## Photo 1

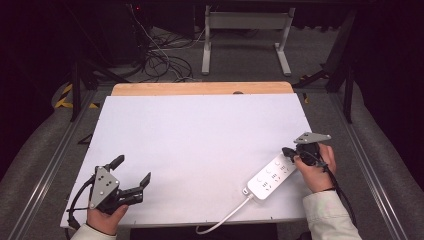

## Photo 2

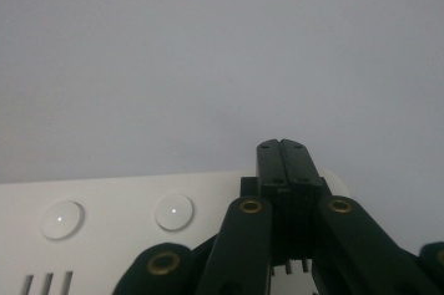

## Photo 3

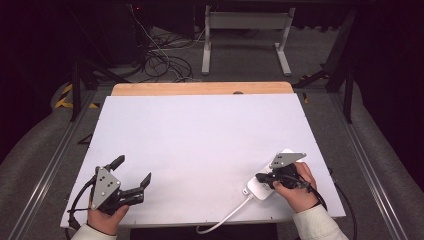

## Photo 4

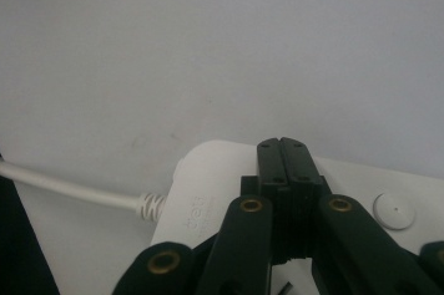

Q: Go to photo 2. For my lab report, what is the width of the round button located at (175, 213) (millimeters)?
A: 15 mm.
